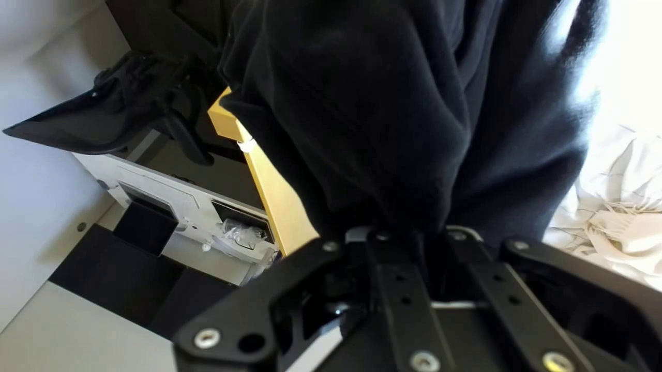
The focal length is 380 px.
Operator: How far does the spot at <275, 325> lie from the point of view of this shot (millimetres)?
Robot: 95 millimetres
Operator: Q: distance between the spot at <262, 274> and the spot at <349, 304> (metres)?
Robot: 0.033 metres
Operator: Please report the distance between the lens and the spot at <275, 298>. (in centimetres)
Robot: 9.7 centimetres
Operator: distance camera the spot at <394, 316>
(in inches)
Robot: 3.3 inches
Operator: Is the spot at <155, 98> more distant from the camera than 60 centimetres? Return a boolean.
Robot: True
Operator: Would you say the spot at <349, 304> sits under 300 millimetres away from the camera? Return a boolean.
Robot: True
